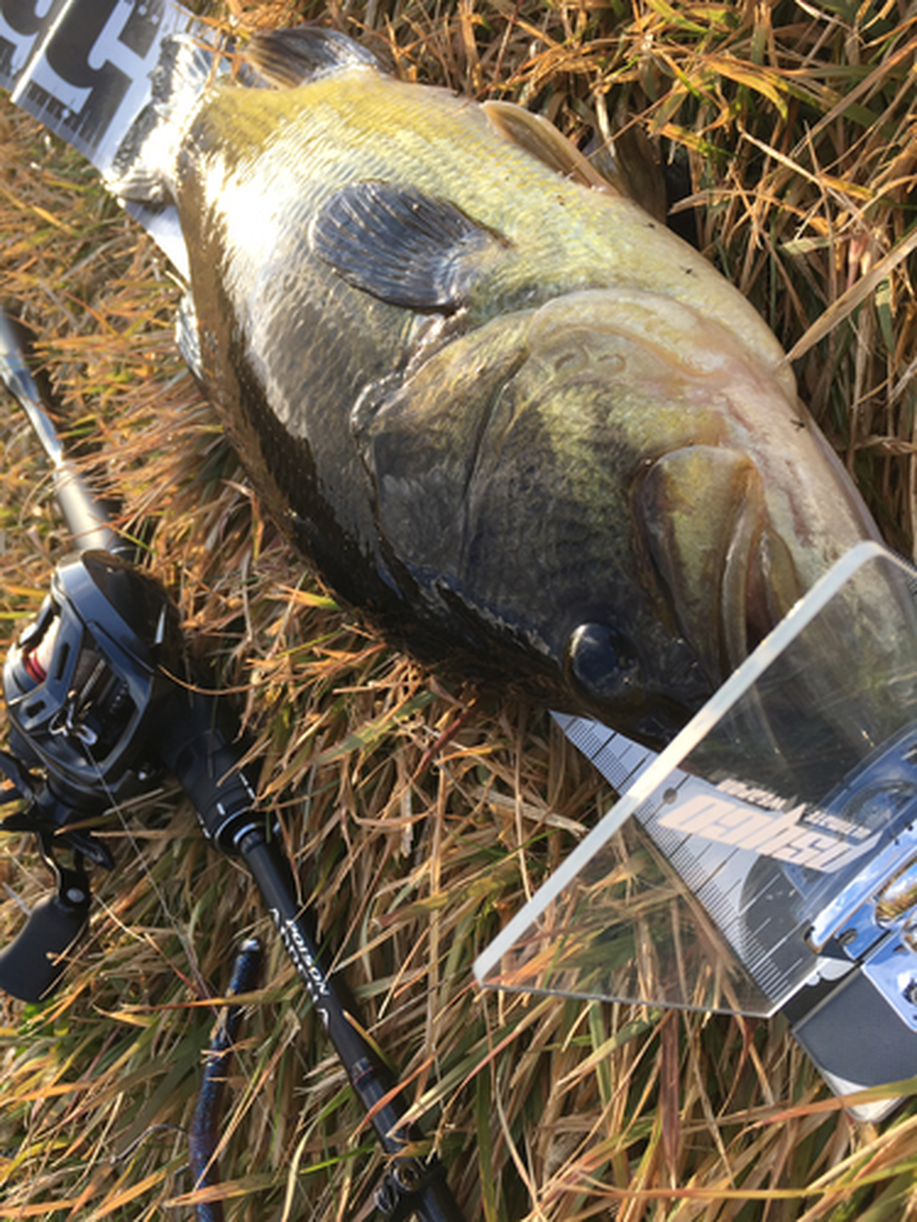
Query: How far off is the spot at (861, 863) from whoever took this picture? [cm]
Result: 46.5 cm
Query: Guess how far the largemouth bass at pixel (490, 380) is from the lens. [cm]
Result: 50.9 cm
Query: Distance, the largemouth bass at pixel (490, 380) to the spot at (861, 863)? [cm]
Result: 25.0 cm
